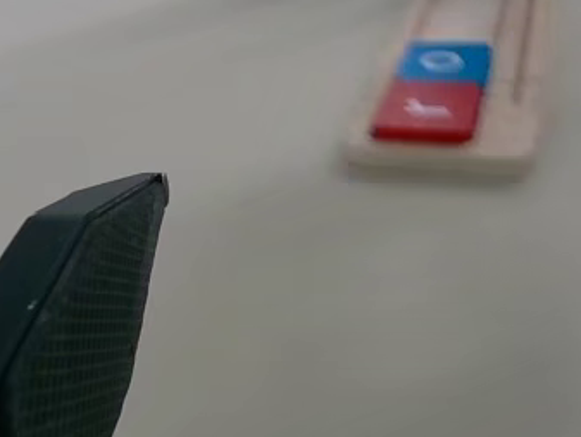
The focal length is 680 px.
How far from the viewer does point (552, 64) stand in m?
0.236

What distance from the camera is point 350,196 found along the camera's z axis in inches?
7.67

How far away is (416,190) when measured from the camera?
0.193 m

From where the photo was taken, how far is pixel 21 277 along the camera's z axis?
0.069 meters

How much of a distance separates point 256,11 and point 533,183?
0.184 meters

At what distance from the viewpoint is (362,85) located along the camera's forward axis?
0.805ft

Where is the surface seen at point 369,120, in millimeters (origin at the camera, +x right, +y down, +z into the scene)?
(26, -32, 218)

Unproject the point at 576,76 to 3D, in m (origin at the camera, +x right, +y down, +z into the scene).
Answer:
(0.100, -0.049, 0.226)

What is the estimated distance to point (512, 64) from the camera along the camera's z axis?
0.229 m

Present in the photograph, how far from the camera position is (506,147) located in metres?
0.191

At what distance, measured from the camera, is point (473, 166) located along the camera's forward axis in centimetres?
19.2

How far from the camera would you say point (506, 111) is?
0.678 feet

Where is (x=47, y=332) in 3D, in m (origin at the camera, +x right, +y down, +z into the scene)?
(-0.023, 0.011, 0.066)
